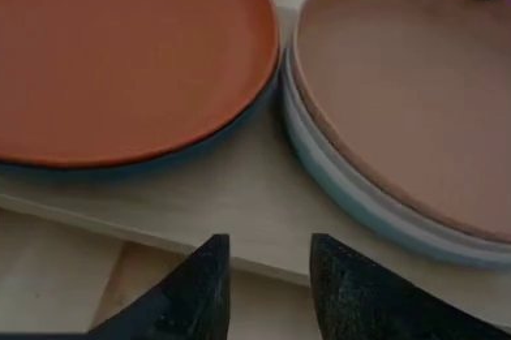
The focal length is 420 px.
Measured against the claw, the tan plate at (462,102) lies right.
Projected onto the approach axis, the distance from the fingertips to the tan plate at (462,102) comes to one hundred fifty-eight millimetres.
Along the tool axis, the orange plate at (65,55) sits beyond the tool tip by one hundred twenty-nine millimetres.
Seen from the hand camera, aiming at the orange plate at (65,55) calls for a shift up.
